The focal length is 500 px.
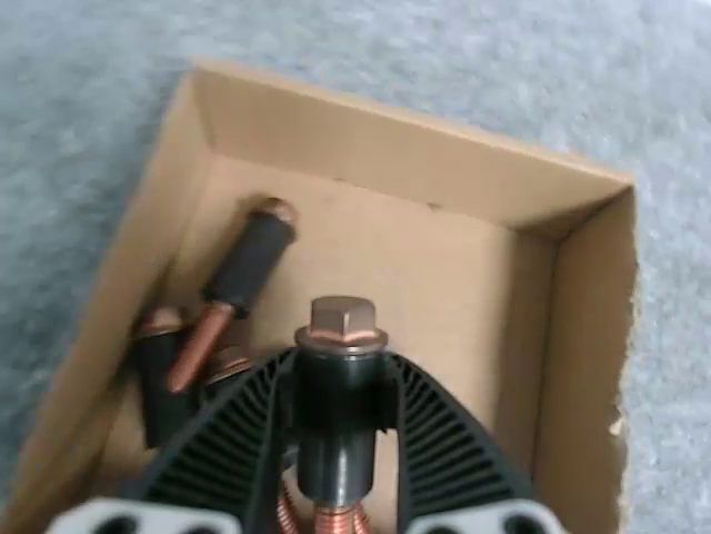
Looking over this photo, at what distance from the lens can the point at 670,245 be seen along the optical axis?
22.5 centimetres

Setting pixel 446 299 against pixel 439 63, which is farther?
pixel 439 63

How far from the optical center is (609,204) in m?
0.187

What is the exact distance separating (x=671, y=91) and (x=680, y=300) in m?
0.113

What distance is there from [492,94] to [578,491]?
0.174 meters

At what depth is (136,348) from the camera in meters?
0.167

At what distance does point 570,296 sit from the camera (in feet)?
0.616

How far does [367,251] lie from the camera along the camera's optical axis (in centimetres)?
20.3

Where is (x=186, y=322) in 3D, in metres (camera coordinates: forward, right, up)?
(0.180, -0.066, -0.020)

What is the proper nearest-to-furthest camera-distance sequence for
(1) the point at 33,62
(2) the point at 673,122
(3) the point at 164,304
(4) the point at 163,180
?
(4) the point at 163,180 < (3) the point at 164,304 < (1) the point at 33,62 < (2) the point at 673,122

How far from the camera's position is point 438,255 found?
0.679ft

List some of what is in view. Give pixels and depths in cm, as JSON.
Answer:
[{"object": "black sleeve", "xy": [333, 438], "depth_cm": 11.6}, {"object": "copper bolt", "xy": [344, 320], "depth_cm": 11.5}, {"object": "cardboard box", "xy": [422, 151], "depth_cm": 18.2}]

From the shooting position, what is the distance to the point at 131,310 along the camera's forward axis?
0.162m

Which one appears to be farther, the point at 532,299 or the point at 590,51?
the point at 590,51

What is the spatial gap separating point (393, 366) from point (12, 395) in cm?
13.6

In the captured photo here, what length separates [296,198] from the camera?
205mm

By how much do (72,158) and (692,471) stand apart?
0.271m

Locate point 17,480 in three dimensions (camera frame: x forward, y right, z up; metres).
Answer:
(0.120, -0.085, -0.051)
